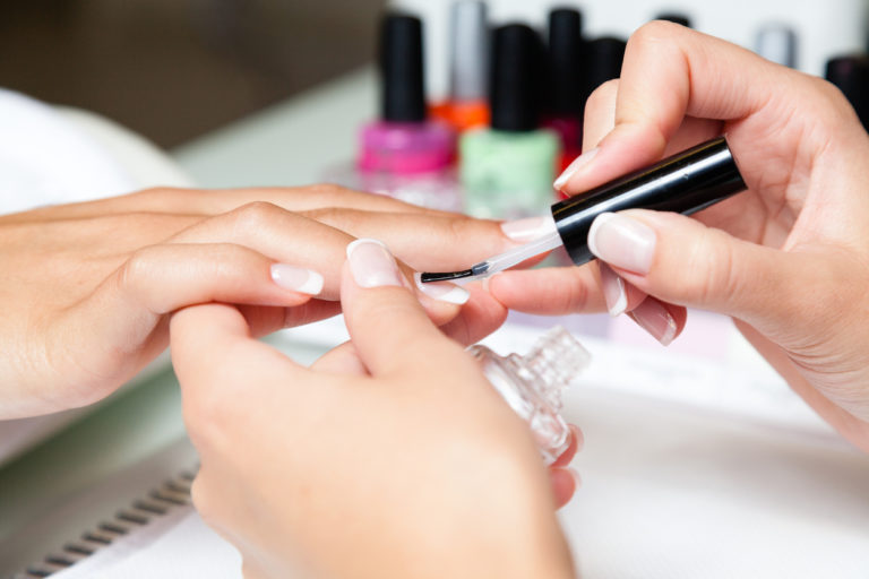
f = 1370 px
I'm curious how wide the mint green nail polish bottle at column 512, row 137 is. Use a full sentence.
Answer: The estimated width of the mint green nail polish bottle at column 512, row 137 is 3 centimeters.
I'm curious how wide the nail polish bottle at column 405, row 127 is. Use a full sentence.
Answer: The estimated width of the nail polish bottle at column 405, row 127 is 3 centimeters.
How far is the mint green nail polish bottle at column 512, row 137 located from the nail polish applicator at column 622, row 193? Use a full sentence.
Answer: Measured in 3D, the distance from the mint green nail polish bottle at column 512, row 137 to the nail polish applicator at column 622, row 193 is 17 centimeters.
From this vantage point, how far off is the clear glass nail polish bottle at column 538, row 385? Use a full sentence.
Answer: The estimated depth of the clear glass nail polish bottle at column 538, row 385 from the camera is 27 centimeters.
The nail polish applicator length? Use a full sentence.
Answer: A ruler laid along the nail polish applicator would read about 7 centimeters.
What's the depth to the nail polish bottle at column 405, row 127? Use a full sentence.
Answer: In this image, the depth of the nail polish bottle at column 405, row 127 is roughly 46 centimeters.
